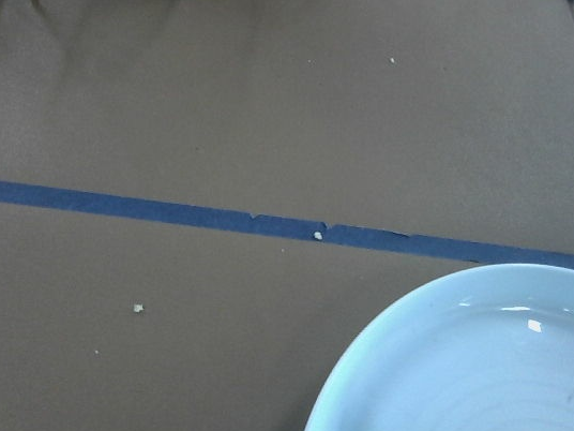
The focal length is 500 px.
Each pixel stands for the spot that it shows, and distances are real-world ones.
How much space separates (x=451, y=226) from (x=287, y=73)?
0.109m

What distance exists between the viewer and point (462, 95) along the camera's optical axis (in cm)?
25.2

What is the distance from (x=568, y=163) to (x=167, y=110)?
0.634 feet

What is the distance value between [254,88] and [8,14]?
0.130 m

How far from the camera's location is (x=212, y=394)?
18.0 cm

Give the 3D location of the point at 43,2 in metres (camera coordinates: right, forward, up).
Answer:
(-0.124, 0.258, 0.108)

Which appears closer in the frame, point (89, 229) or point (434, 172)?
point (89, 229)

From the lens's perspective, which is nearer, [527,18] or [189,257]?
[189,257]

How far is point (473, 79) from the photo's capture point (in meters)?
0.258

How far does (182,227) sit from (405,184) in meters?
0.101

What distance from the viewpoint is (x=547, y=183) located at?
232 mm

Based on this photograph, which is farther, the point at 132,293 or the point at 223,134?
the point at 223,134

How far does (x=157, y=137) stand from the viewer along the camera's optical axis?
227 mm

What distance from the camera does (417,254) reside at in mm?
211

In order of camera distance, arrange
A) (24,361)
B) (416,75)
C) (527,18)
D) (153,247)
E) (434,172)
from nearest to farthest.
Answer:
1. (24,361)
2. (153,247)
3. (434,172)
4. (416,75)
5. (527,18)

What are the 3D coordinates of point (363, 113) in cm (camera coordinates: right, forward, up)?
(3.7, 24.2, 5.0)

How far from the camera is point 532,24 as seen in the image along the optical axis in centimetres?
28.0

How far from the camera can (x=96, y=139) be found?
0.225m

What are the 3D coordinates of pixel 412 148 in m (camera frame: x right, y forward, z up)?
(0.060, 0.236, 0.032)

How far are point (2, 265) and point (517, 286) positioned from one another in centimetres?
20.1

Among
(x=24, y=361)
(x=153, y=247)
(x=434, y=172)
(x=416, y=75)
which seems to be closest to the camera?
(x=24, y=361)

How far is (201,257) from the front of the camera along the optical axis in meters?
0.203
